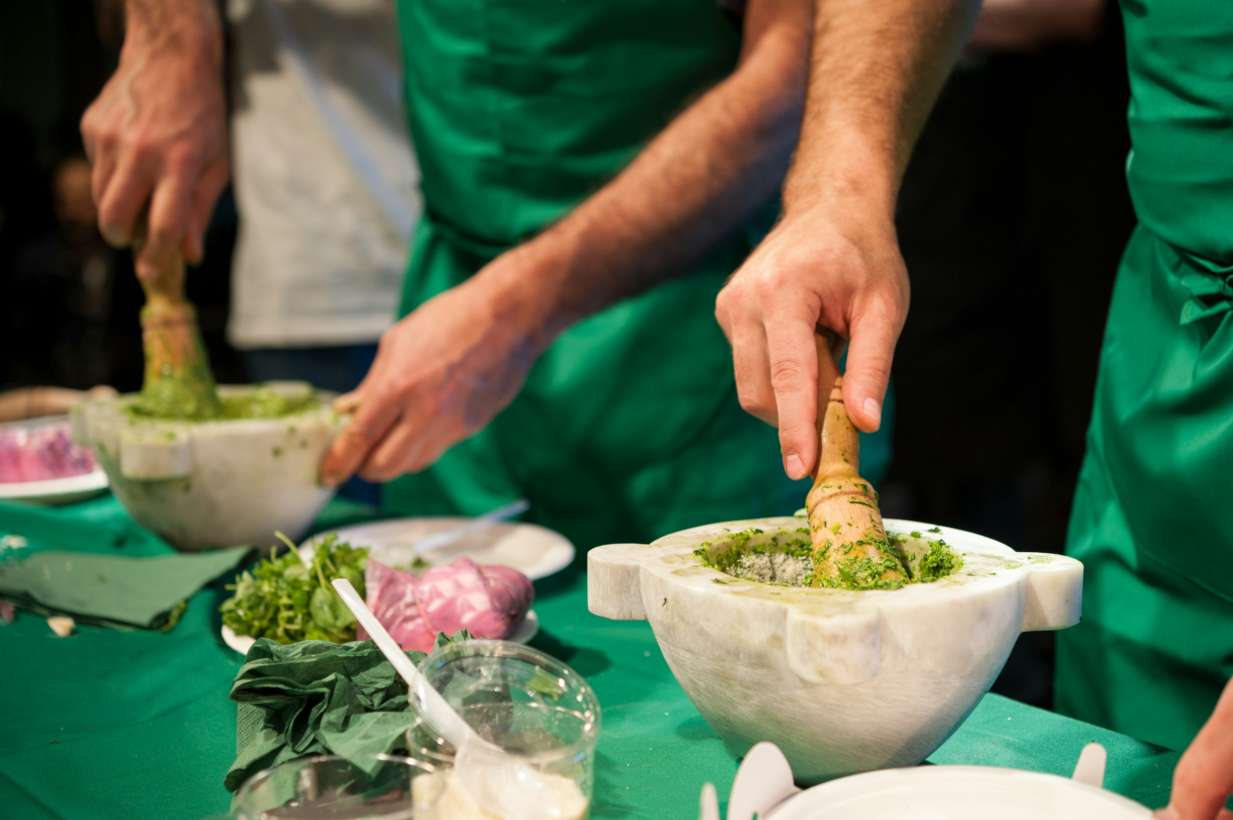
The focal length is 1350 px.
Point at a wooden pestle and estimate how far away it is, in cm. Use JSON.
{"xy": [845, 496], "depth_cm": 78.2}
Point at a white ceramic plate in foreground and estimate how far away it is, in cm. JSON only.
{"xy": [958, 796], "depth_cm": 66.1}
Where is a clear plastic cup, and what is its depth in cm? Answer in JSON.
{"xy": [340, 789], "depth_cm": 67.0}
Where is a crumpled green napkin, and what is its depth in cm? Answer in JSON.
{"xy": [317, 702], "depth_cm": 75.6}
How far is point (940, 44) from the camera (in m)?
1.009
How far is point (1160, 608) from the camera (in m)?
0.942
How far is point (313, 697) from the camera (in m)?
0.756
